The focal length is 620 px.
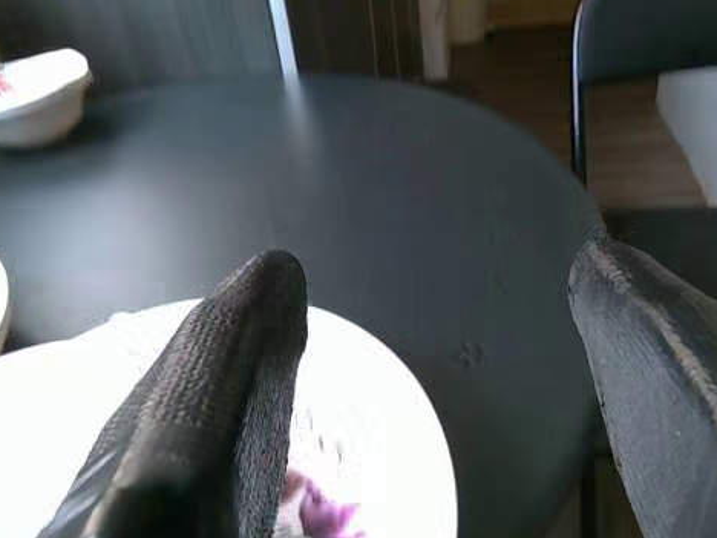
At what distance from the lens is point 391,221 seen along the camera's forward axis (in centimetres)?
41.7

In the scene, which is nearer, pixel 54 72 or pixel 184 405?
pixel 184 405

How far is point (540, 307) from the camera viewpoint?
0.326 m

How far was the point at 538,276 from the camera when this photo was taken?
347mm

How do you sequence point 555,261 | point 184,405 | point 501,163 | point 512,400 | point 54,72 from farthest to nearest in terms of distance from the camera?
point 54,72 > point 501,163 > point 555,261 > point 512,400 > point 184,405

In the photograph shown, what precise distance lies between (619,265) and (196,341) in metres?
0.057

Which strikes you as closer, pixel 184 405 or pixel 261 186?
pixel 184 405

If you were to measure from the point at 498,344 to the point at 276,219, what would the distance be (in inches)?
7.77

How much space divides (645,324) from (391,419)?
174mm

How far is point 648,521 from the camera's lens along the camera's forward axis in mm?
75

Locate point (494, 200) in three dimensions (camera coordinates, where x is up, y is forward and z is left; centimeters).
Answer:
(4.7, 42.0, -9.3)

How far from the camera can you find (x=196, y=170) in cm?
52.7

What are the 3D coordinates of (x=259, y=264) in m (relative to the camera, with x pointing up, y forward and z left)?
(0.001, 0.090, 0.014)

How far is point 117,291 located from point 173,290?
0.037 meters

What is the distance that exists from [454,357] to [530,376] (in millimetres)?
38

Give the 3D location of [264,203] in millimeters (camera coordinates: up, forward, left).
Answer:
(49, 462, 70)

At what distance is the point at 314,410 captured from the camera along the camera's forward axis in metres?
0.263

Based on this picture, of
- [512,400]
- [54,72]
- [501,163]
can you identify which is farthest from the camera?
[54,72]

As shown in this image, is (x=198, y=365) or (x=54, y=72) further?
(x=54, y=72)

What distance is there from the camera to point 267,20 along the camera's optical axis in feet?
2.306

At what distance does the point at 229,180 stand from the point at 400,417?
1.040 ft

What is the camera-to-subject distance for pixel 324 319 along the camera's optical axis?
0.291 m

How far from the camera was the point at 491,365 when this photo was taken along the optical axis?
0.977 feet
